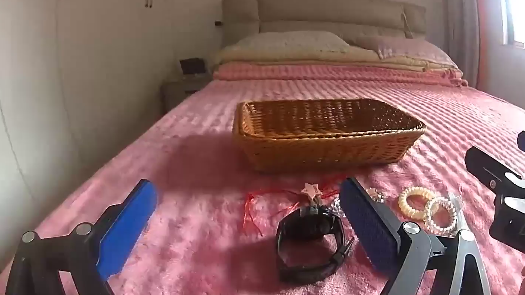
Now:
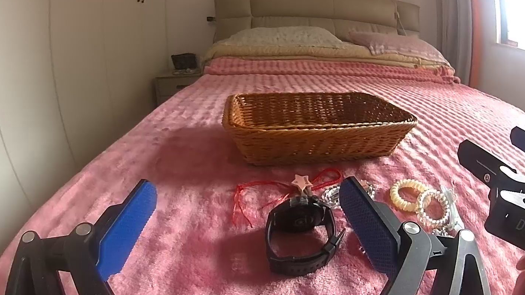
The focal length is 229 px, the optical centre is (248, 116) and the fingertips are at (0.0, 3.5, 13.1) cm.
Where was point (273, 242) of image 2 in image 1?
[282, 251]
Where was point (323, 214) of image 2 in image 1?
[333, 223]
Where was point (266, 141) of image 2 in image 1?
[276, 150]
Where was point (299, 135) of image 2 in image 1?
[309, 144]
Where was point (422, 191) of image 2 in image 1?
[430, 198]
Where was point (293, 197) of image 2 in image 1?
[303, 207]
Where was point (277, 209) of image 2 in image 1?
[288, 219]
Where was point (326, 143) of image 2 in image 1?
[336, 151]
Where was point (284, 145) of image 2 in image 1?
[293, 153]
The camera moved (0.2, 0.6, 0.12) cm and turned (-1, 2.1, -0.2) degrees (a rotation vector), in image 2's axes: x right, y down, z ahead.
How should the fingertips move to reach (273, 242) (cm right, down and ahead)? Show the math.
Same point in image 1: (282, 251)
Lens distortion: too large to triangulate
Estimated depth ≈ 18.0 cm
Right of the camera ≈ 2.1 cm
Down from the camera ≈ 11.1 cm
Offset = (right, down, depth) − fingertips = (2.1, 11.1, 18.0) − (0.0, 3.5, 13.1) = (2.1, 7.6, 4.9) cm
Between the fingers? no
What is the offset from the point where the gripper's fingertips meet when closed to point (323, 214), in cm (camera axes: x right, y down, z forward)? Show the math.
Same point in image 1: (333, 223)
Lens distortion: too large to triangulate
Estimated depth ≈ 18.0 cm
Right of the camera ≈ 6.6 cm
Down from the camera ≈ 8.6 cm
Offset = (right, down, depth) − fingertips = (6.6, 8.6, 18.0) − (0.0, 3.5, 13.1) = (6.6, 5.1, 4.9) cm
Between the fingers? no
